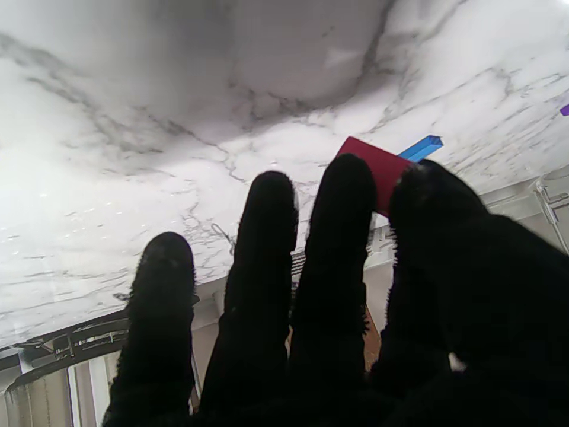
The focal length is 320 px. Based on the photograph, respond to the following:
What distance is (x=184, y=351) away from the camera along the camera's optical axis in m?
0.112

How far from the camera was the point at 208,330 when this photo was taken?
0.575m

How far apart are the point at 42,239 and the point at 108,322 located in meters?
0.447

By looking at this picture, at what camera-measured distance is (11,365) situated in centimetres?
53.0

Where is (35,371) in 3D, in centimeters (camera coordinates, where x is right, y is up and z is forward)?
(-38.8, -24.7, 52.9)

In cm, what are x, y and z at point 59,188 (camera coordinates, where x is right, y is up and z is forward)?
(-8.8, 1.0, 13.4)

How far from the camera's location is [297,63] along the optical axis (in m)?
0.107

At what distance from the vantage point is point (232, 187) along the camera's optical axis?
0.626ft

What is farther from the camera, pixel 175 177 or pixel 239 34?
pixel 175 177

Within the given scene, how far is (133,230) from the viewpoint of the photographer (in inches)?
8.04

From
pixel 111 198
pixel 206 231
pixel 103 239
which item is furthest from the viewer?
pixel 206 231

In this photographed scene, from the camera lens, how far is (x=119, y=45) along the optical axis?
0.268 ft

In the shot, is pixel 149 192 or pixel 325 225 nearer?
pixel 325 225

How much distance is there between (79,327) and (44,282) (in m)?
0.355

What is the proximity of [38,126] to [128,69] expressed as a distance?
1.32 inches

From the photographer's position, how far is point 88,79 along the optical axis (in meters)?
0.088

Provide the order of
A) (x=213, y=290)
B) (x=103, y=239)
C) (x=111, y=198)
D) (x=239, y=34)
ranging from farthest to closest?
(x=213, y=290) > (x=103, y=239) > (x=111, y=198) > (x=239, y=34)

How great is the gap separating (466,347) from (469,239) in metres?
0.020

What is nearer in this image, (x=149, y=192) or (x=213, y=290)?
(x=149, y=192)

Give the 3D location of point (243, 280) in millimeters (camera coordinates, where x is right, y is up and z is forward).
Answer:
(-13, -22, 105)

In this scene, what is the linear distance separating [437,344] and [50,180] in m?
0.151

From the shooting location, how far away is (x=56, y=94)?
3.54 inches

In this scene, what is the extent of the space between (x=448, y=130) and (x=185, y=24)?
0.197 m
